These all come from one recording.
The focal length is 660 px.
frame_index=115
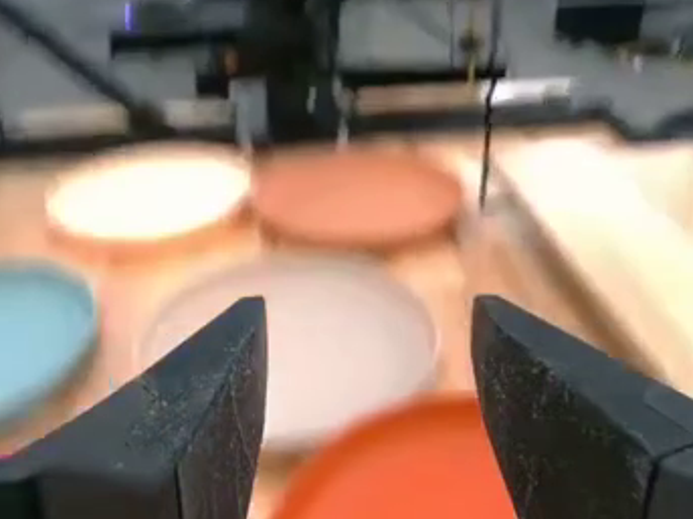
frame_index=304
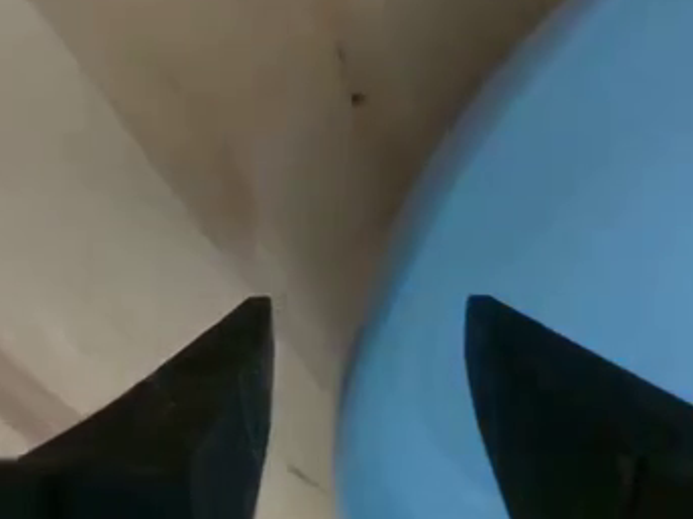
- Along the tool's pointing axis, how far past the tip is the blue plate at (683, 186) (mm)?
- roughly 18 mm
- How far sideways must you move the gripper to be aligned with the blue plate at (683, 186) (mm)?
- right: 57 mm
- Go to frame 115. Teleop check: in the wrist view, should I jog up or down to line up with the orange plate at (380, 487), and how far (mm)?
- down: 170 mm
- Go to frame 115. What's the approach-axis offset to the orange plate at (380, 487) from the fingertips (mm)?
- roughly 141 mm
